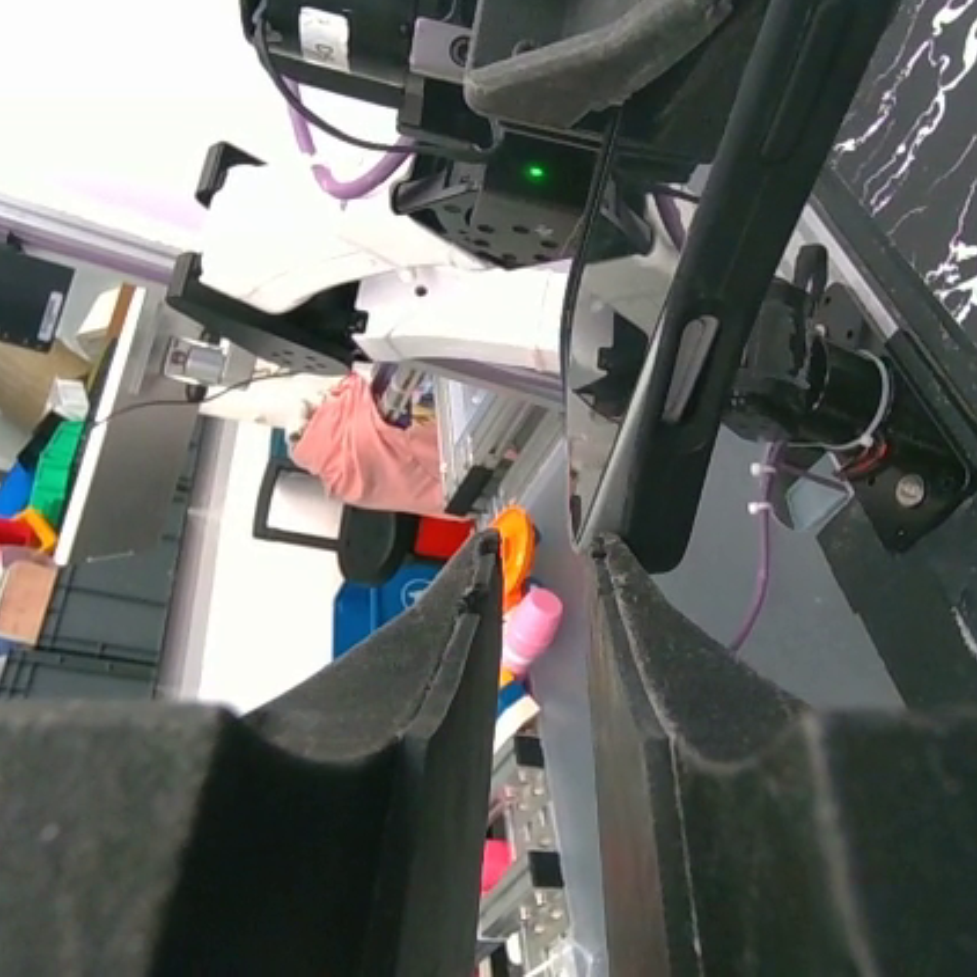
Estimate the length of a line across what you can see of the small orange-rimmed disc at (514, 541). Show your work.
True size ≈ 8.7 cm
Opposite edges: (510, 507), (521, 590)
Apparent size = √((521 - 510)² + (590 - 507)²) = 84 px
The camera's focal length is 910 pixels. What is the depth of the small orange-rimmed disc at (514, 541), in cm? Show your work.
Distance from the camera = focal length × true size / apparent size = 910 × 8.7 / 84 = 94.2 cm
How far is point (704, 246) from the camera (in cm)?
11.0
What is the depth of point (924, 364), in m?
0.552
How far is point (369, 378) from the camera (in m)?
1.495
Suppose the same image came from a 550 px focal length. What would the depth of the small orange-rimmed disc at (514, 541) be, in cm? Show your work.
Distance from the camera = focal length × true size / apparent size = 550 × 8.7 / 84 = 57.0 cm
